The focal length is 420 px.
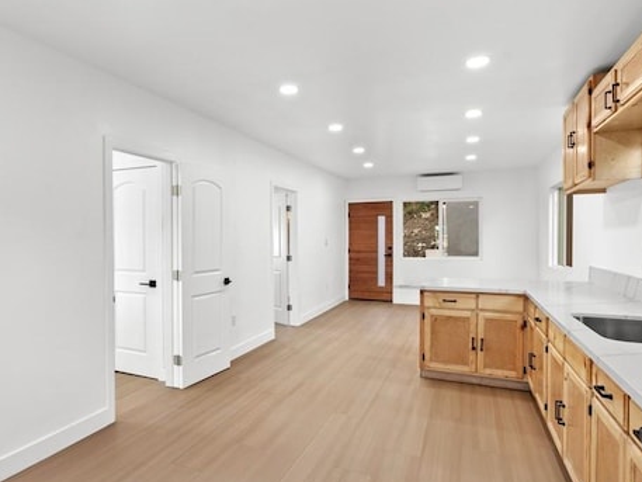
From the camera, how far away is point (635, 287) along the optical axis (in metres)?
3.12

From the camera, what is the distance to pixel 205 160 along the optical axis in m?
4.02

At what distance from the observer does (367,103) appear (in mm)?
3700

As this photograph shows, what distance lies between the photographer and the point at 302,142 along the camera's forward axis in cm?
512

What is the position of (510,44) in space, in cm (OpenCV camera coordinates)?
(112, -118, 265)

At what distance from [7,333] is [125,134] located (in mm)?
1583

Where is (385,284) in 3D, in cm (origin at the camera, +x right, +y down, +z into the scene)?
(123, 85, 847)

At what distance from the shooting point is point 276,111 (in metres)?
3.86

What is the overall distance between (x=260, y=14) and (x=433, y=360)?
3.23 meters

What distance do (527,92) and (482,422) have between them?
2.56 metres

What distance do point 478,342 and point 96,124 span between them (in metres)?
3.55

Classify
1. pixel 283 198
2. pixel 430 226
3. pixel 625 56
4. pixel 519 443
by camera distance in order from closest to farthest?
pixel 625 56
pixel 519 443
pixel 283 198
pixel 430 226

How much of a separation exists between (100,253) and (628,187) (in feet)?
12.6

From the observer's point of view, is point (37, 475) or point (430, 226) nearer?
point (37, 475)

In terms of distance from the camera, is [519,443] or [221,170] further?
[221,170]

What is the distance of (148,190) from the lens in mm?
3720

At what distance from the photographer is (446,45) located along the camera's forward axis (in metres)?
2.63

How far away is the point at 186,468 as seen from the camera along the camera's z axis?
239 centimetres

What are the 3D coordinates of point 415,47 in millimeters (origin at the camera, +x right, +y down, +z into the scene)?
(560, -1181, 2636)

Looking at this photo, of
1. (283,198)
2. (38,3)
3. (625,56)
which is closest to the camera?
(38,3)

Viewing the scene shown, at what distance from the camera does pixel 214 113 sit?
3.86 meters

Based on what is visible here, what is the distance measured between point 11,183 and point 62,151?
400 mm
